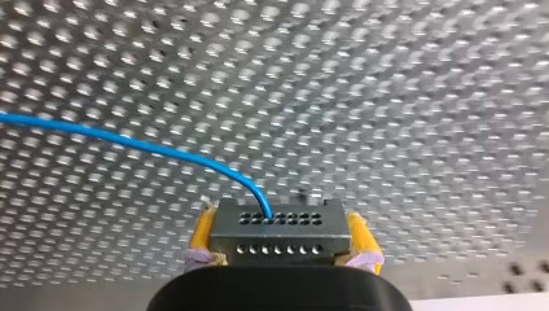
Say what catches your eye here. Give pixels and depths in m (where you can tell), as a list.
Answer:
- blue cable [131, 144]
- grey connector [281, 233]: 0.119 m

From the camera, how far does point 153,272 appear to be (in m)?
0.40

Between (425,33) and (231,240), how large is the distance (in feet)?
0.71

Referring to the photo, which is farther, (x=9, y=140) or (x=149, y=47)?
(x=9, y=140)

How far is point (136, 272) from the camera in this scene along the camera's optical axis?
404 millimetres

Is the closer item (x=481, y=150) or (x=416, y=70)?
(x=416, y=70)

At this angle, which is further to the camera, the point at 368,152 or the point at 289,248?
the point at 368,152

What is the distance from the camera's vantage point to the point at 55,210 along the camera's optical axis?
0.36 m

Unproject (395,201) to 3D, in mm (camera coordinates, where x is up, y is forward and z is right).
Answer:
(-31, 348, 106)

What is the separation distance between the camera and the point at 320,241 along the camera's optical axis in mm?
119

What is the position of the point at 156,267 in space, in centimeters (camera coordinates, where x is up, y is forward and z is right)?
(-10.3, 39.9, -12.3)

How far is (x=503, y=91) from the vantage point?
28.7 cm

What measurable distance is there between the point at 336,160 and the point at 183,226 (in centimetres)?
15.6

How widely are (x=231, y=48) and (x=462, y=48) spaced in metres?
0.16

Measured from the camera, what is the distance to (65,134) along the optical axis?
1.013 feet

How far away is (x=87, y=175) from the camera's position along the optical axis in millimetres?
334

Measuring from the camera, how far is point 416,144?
1.030 ft

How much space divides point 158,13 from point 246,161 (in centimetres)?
12.8
